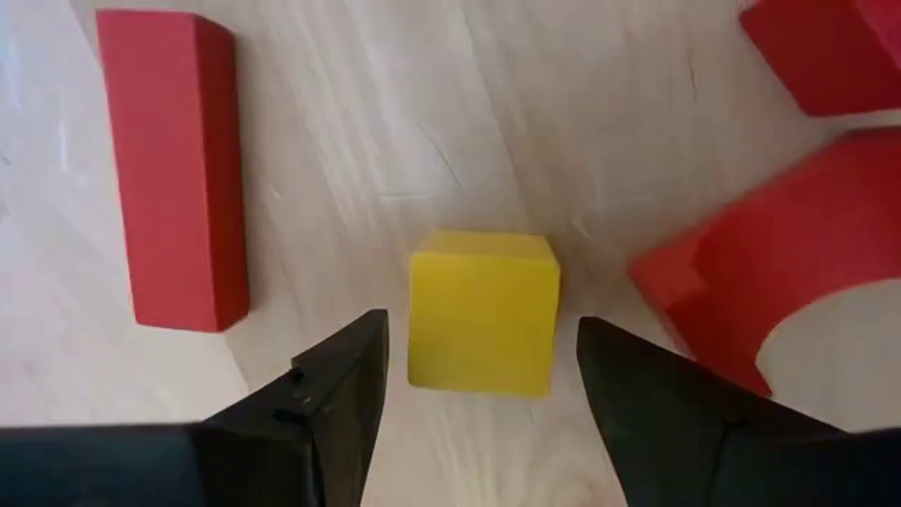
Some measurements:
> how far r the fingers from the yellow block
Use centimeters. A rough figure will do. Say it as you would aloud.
two centimetres
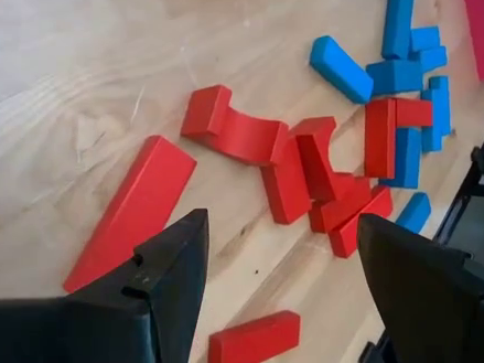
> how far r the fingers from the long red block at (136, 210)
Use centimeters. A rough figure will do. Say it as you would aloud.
eleven centimetres
